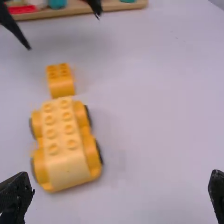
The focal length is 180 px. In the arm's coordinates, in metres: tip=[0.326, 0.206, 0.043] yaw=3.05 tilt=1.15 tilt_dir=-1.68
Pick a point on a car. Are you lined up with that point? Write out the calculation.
Car: at (64, 144)
Spot straight below the gripper: (117, 216)
Offset right in the picture ≈ -0.047 m
Offset up in the picture ≈ 0.048 m
Picture right, in the arm's axes = (cos(yaw), sin(yaw)) = (cos(3.05), sin(3.05)) = (-0.996, 0.091)
Picture up, in the arm's axes = (-sin(yaw), cos(yaw)) = (-0.091, -0.996)
Move = offset right * picture right + offset up * picture up = -0.047 * (-0.996, 0.091) + 0.048 * (-0.091, -0.996) = (0.042, -0.052) m
Target = tip + move = (0.326, 0.206) + (0.042, -0.052) = (0.368, 0.154) m
Length of the move = sqrt(0.042^2 + (-0.052)^2) = 0.067 m
Lined up (within 0.02 m)? 0.067 >= 0.02, so no
